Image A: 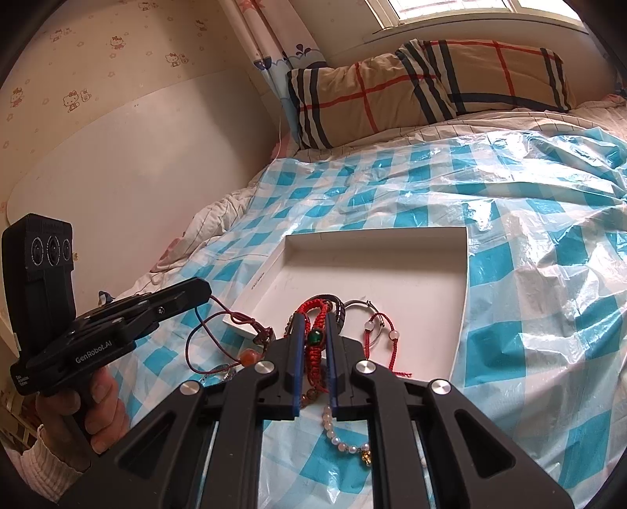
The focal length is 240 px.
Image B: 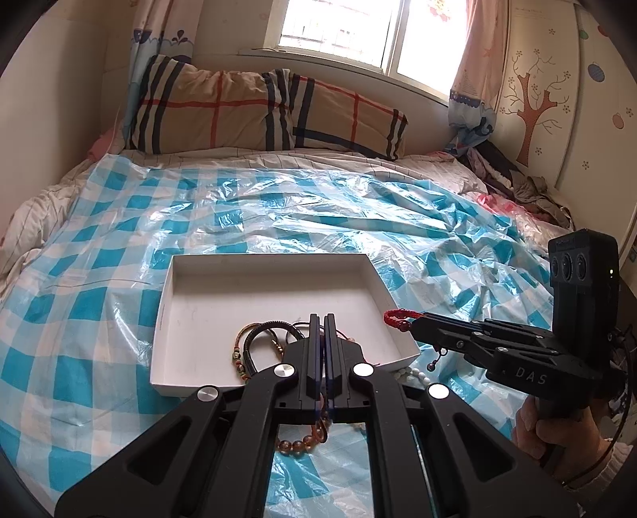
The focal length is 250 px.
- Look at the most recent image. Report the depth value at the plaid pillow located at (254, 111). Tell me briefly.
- Roughly 0.754 m.
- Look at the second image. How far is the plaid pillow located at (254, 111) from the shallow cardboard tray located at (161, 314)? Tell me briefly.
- ~0.796 m
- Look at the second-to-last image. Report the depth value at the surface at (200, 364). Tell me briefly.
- 0.306 m, roughly.
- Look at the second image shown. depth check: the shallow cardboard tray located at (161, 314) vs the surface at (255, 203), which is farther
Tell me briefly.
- The farther one is the surface at (255, 203).
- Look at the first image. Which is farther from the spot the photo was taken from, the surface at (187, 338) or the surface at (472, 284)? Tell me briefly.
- The surface at (187, 338), I'd say.
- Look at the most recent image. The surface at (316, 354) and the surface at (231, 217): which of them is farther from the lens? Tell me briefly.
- It's the surface at (231, 217).
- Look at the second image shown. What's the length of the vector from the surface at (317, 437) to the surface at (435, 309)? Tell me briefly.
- My estimate is 0.251 m.
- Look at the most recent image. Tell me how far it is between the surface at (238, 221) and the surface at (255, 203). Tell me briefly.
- 0.123 m or so.
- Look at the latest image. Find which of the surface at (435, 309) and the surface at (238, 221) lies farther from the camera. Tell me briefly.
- Farther: the surface at (238, 221)
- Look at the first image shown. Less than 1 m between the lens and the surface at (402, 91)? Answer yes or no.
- Yes
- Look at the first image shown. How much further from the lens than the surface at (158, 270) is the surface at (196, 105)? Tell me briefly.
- That's about 0.202 m.
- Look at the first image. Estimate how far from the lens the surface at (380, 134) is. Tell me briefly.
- It's 0.766 m away.
